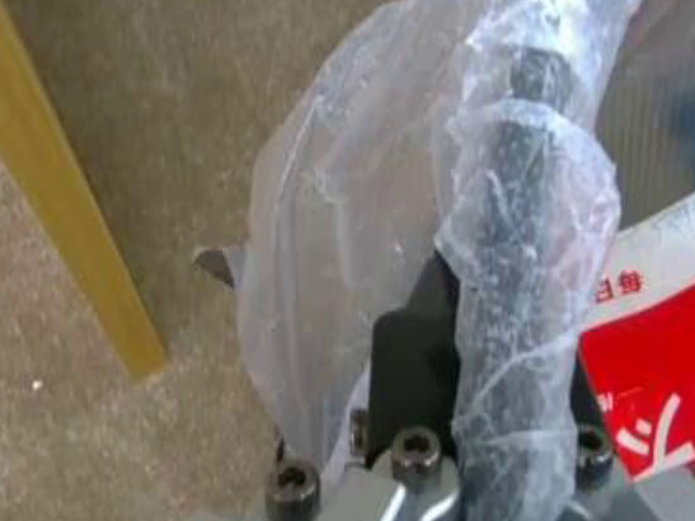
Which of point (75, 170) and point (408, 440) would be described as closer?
point (408, 440)

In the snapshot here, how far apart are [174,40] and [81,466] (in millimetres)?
268

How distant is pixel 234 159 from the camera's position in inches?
19.00

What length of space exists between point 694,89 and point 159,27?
0.453 meters

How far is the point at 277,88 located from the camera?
50.8cm

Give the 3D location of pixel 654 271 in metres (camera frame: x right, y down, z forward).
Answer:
(0.087, 0.002, 0.169)

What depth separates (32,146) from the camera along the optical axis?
0.905 ft

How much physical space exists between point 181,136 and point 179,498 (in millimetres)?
210

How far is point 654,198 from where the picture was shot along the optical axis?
196 millimetres

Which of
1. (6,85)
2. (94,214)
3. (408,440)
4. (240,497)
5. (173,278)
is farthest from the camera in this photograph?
(173,278)

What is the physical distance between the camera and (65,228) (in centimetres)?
31.1

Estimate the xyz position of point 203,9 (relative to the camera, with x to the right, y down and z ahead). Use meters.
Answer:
(-0.119, -0.158, 0.542)

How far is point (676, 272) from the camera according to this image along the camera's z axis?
0.168m

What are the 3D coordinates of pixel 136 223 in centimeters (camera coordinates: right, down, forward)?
(-15.1, -2.0, 46.5)

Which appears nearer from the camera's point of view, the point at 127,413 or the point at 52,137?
the point at 52,137

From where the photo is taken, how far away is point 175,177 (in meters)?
0.478

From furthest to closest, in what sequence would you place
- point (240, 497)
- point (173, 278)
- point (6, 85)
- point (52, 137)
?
point (173, 278), point (240, 497), point (52, 137), point (6, 85)

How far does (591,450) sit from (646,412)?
0.091 m

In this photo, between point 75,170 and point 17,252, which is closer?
point 75,170

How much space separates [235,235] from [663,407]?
0.337 m

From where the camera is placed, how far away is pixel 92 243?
0.329 metres

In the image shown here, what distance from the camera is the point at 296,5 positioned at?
0.541m

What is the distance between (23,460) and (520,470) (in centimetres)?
40.0
